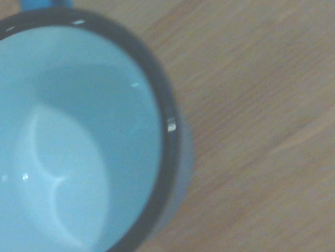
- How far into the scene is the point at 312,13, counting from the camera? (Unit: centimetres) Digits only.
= 28.2
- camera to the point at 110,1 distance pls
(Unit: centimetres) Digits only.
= 29.6
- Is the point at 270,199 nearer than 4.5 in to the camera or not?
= Nope.
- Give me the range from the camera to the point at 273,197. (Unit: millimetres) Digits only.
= 277
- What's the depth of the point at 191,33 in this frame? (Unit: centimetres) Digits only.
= 28.9
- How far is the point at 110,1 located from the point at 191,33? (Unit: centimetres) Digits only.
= 4.0
